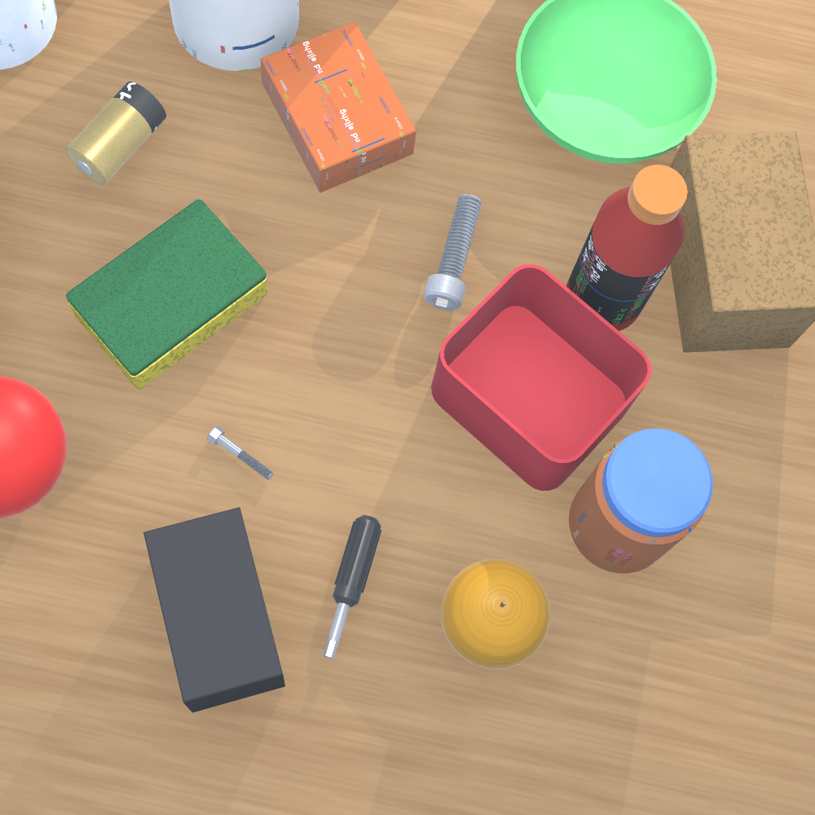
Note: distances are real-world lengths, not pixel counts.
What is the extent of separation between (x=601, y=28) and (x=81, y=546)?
48.8cm

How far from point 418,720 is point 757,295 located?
0.321 m

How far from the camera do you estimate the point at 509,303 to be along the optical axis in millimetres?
854

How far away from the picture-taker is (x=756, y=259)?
807 mm

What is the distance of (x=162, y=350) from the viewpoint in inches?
31.69

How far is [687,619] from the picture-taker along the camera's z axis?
807 millimetres

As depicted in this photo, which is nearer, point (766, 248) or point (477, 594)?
point (477, 594)

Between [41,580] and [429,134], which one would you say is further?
[429,134]

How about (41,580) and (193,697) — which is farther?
(41,580)

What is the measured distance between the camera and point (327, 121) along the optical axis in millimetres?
861

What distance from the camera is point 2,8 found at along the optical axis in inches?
32.67

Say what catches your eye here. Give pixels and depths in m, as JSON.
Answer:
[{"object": "bin", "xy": [538, 376], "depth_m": 0.846}, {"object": "battery", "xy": [116, 133], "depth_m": 0.849}]

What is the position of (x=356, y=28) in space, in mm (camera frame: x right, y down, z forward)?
(-34, -250, 884)

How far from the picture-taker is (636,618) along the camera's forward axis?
80.5 cm

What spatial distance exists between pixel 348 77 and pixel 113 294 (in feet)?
0.690

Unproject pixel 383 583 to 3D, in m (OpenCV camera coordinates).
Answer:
(-0.014, 0.105, 0.802)

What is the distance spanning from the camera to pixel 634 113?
909 millimetres

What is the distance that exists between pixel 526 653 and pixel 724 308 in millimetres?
235
